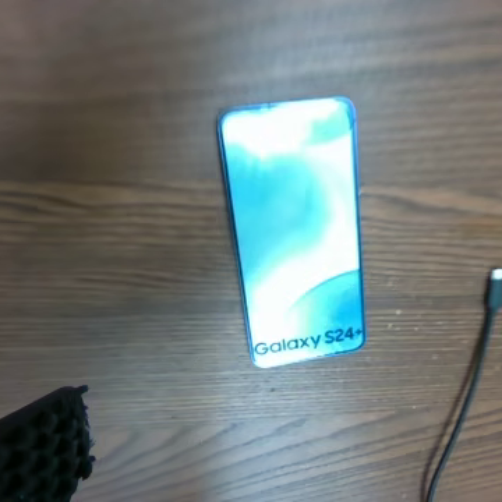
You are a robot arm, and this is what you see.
Input: What is the remaining forward travel for the fingers to reach the phone @ x=287, y=141?
Output: 18.4 cm.
Input: Vertically, in the gripper's view, how far is the phone @ x=287, y=141 from the jaws' center line?
Output: 1.6 cm up.
Input: How far across, left or right, is the phone @ x=287, y=141 from the jaws?
Output: 1.0 cm left.
